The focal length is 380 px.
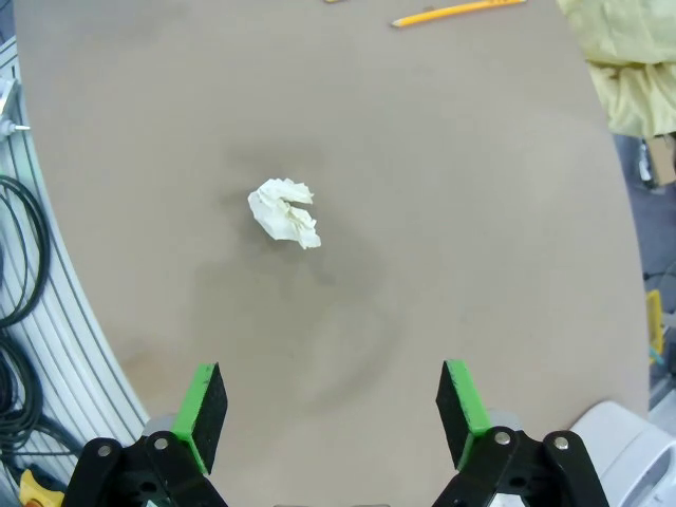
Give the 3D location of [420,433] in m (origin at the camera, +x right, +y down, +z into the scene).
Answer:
(0.087, 0.179, 0.367)

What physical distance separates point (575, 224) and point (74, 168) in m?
0.512

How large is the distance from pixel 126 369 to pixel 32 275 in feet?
0.860

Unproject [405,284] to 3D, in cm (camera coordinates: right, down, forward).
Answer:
(6.1, 2.0, 34.4)

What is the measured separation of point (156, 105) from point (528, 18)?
400 millimetres

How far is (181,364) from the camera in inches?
12.73

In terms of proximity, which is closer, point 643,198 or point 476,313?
point 476,313

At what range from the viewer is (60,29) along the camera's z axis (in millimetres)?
263

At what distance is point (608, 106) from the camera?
0.471m

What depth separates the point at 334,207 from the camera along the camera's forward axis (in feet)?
1.073

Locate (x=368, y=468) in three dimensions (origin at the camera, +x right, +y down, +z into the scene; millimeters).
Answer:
(32, 217, 364)

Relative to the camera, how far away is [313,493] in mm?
359

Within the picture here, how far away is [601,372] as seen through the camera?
0.400 metres

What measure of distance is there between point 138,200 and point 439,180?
270mm

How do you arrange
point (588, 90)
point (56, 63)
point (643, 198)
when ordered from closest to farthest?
point (56, 63) → point (588, 90) → point (643, 198)

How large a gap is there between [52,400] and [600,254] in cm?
77.8

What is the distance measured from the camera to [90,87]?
28.0 centimetres

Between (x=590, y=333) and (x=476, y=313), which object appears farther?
(x=590, y=333)

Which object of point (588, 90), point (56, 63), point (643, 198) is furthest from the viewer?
point (643, 198)

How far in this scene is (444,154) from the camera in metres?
0.336

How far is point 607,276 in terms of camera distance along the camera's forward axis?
383 mm

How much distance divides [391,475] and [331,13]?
471 mm

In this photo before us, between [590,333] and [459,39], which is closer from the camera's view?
[459,39]
